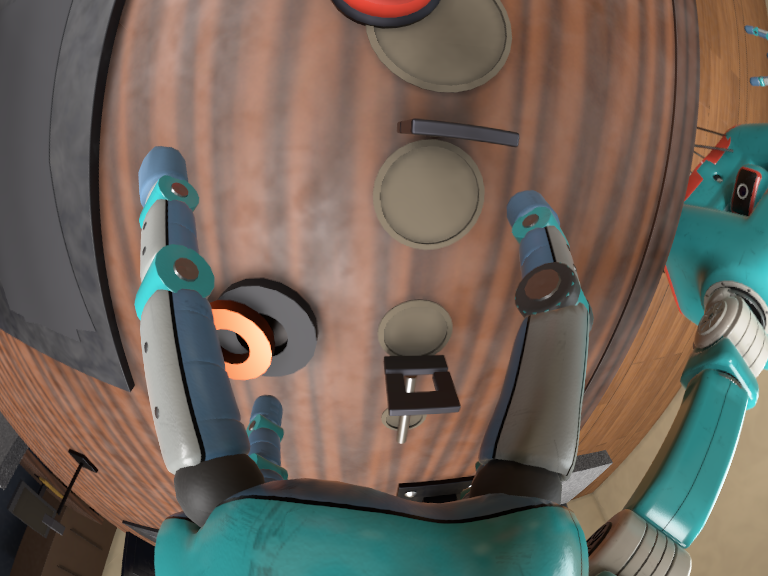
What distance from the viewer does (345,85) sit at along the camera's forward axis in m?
0.225

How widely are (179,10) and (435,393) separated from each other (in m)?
0.454

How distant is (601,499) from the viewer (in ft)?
8.584

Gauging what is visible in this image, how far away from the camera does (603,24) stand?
0.188 meters

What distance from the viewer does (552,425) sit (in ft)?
0.136

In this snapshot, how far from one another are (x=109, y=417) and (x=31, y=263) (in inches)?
13.47

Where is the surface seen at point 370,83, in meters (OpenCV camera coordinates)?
(-0.011, -0.171, 0.226)

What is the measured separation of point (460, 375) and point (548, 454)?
1.209 feet

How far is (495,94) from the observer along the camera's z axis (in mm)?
233

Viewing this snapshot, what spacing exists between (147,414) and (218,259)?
0.364m

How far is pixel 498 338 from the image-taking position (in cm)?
36.4

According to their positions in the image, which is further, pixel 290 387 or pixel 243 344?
pixel 290 387

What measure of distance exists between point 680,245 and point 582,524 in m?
4.034

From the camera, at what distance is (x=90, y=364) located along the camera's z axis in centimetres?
32.9

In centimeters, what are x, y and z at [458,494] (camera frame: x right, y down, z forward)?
(15.7, 43.6, 55.5)

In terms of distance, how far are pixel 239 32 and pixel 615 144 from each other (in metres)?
0.389

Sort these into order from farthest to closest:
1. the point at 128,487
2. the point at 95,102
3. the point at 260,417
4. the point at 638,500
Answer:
the point at 128,487 → the point at 95,102 → the point at 638,500 → the point at 260,417

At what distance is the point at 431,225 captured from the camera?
28.9cm

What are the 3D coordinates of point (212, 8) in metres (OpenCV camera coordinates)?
(-0.153, -0.250, 0.172)

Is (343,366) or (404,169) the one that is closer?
(404,169)

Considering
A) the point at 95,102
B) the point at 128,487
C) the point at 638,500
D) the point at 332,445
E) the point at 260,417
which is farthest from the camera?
the point at 128,487

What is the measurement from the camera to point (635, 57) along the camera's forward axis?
0.202 meters

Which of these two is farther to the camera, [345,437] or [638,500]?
[345,437]
